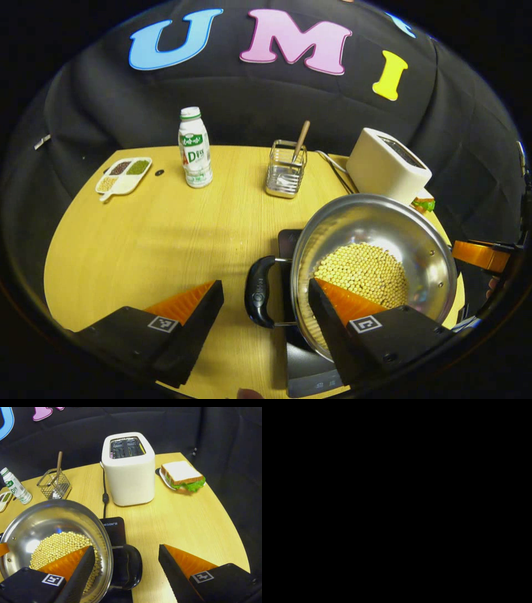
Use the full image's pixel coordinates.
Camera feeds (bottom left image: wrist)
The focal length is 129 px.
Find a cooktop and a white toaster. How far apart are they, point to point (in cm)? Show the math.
Cooktop: at (115, 529), depth ≈ 26.7 cm
White toaster: at (128, 469), depth ≈ 26.8 cm
Offset in the image plane ≈ 14.8 cm
Depth offset = 26.8 - 26.7 = 0.1 cm
Distance = √(offset in the image plane² + depth offset²) = √(14.8² + 0.1²) = 14.8 cm
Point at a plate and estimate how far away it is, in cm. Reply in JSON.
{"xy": [164, 479], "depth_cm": 40.8}
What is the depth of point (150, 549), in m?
0.263
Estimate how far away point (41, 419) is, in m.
0.461
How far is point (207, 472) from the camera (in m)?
0.739
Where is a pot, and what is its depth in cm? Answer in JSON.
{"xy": [43, 521], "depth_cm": 24.9}
